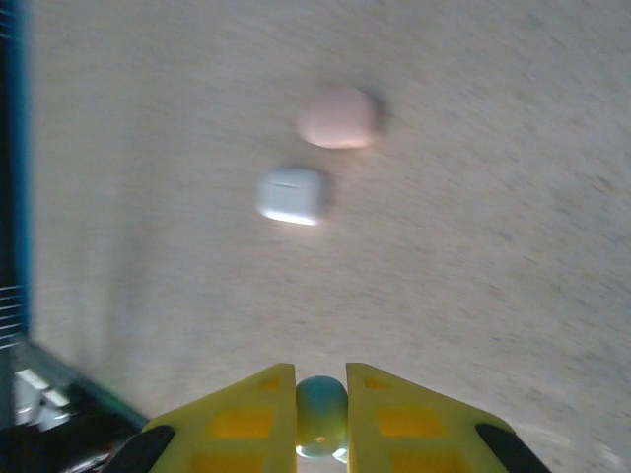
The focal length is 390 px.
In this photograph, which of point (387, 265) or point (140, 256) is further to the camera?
point (140, 256)

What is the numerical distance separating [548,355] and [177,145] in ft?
1.260

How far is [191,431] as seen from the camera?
2.43 inches

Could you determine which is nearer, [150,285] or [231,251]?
[231,251]

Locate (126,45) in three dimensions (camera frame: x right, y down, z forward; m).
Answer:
(-0.225, -0.231, 0.452)

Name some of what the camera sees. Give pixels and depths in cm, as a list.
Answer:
- earbud (322, 417): 8.3 cm

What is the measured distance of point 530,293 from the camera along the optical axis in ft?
0.783

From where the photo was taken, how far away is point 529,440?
0.803 feet

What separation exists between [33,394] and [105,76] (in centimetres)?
58.0

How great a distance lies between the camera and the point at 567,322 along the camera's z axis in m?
0.229

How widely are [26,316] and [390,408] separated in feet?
2.805

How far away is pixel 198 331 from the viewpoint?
1.369 ft

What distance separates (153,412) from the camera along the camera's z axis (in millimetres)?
479

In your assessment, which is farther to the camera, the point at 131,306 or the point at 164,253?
the point at 131,306

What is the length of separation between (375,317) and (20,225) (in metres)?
0.702

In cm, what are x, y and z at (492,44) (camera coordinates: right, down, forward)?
(11.0, -12.3, 24.0)

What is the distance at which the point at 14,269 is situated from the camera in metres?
0.696

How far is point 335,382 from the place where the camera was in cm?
9.0
